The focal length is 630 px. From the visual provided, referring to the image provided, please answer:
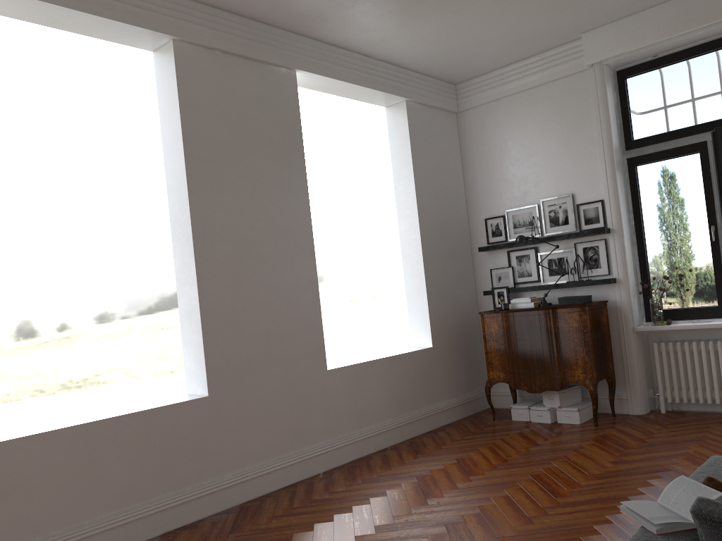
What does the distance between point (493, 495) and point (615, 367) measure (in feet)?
9.27

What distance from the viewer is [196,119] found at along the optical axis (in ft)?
16.2

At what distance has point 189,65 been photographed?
4935 millimetres

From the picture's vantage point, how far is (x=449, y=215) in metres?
7.41

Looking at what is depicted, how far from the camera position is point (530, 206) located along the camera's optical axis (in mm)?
7101

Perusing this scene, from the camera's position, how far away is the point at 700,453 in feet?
16.1

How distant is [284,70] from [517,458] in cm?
400

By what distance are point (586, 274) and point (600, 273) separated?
15 centimetres

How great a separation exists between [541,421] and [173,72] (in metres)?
4.85

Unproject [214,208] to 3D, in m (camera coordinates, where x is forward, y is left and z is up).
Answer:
(4.98, 1.17, 0.61)

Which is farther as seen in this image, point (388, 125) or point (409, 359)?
point (388, 125)

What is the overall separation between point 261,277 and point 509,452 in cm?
266

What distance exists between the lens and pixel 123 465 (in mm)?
4243

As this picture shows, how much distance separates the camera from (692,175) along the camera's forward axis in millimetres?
6247

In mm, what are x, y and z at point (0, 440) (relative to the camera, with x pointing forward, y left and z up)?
(3747, 2161, -939)

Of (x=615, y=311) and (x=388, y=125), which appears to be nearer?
(x=615, y=311)

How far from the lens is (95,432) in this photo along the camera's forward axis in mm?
4123

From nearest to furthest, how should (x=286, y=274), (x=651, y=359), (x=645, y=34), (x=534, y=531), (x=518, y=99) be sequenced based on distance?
(x=534, y=531) → (x=286, y=274) → (x=645, y=34) → (x=651, y=359) → (x=518, y=99)

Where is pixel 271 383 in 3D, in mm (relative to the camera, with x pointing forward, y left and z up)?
(5237, 747, -834)

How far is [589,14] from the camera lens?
6042 mm

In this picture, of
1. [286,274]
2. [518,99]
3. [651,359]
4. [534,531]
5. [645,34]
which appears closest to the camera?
[534,531]

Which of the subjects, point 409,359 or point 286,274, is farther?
point 409,359

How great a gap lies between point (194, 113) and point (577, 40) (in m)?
4.18
